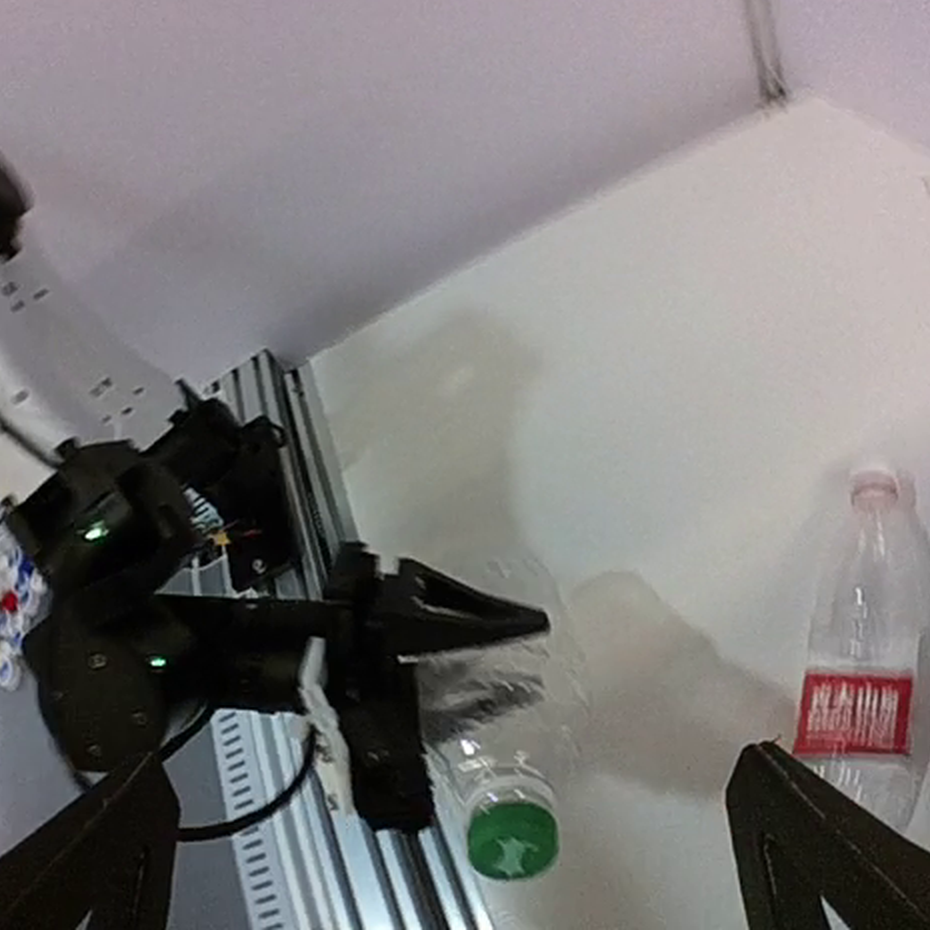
Prompt: Horizontal and vertical move so the jaws point at the green cap at (x=511, y=835)? Use centimeters. Round it. Answer in JSON. Use signs: + is right and down.
Response: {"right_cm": 2, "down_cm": 10}

Prompt: Which way is the bottle at (x=867, y=711), left or right of the gripper jaws? Answer in JSON.
Response: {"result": "right"}

Prompt: Find the distance between the green cap at (x=511, y=835) and the camera. Use centimeters. Round it. Answer in JSON.
Response: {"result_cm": 19}

Prompt: Give me the depth of the bottle at (x=867, y=711). Use centimeters. Round it. Answer in JSON.
Response: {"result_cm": 28}

